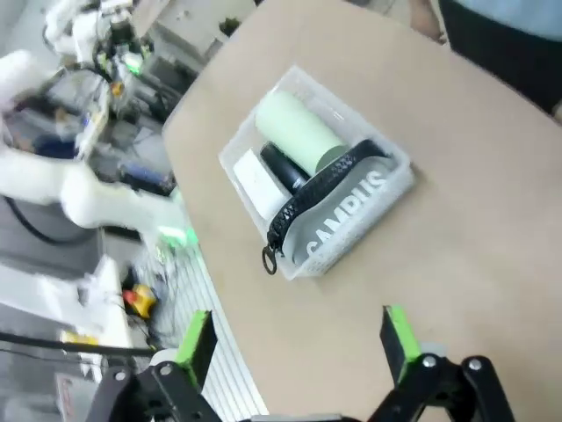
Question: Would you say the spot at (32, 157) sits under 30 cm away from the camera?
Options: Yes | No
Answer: No

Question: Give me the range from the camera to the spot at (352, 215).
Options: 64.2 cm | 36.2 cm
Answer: 36.2 cm

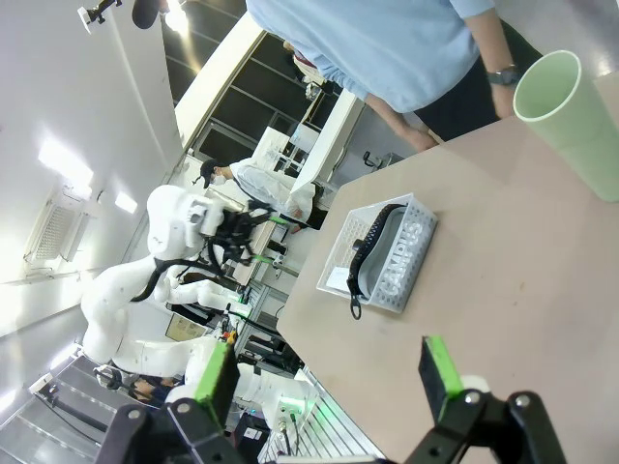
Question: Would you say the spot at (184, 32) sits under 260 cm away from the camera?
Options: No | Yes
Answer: No

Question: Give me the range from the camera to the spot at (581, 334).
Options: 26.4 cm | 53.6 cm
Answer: 26.4 cm

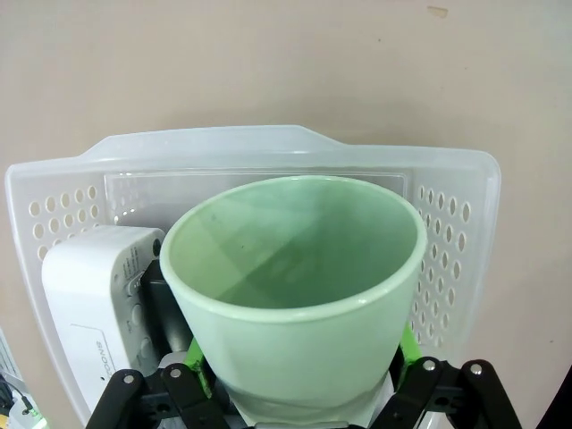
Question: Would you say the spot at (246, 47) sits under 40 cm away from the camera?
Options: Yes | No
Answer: Yes

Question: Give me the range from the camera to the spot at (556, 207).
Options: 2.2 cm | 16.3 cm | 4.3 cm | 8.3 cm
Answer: 16.3 cm

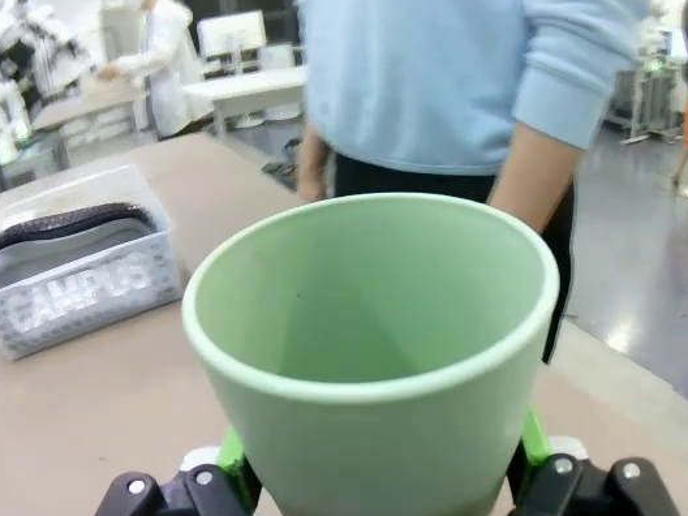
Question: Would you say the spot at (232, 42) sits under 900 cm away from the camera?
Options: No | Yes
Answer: Yes

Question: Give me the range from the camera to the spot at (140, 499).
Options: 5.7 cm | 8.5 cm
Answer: 8.5 cm

